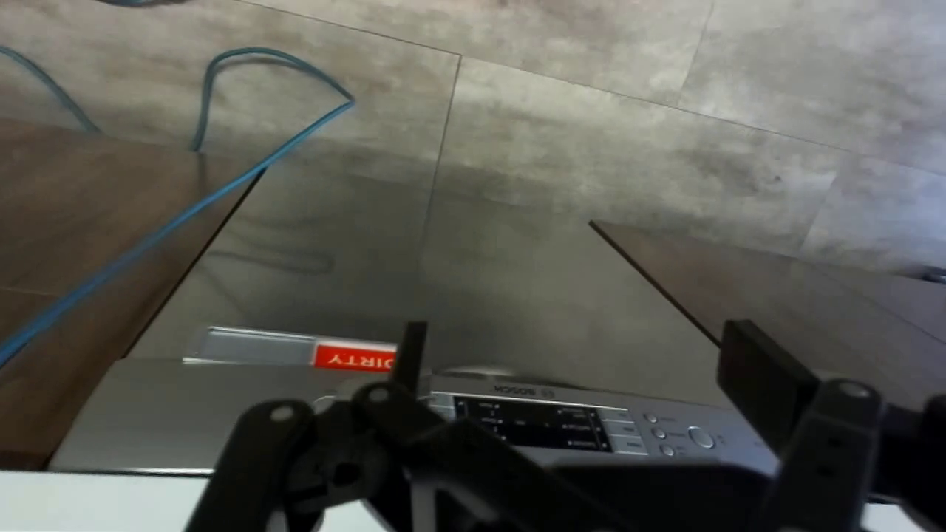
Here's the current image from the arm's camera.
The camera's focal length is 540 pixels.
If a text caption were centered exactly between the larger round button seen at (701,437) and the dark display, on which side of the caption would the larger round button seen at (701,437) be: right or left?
right
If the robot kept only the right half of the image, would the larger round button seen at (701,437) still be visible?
yes
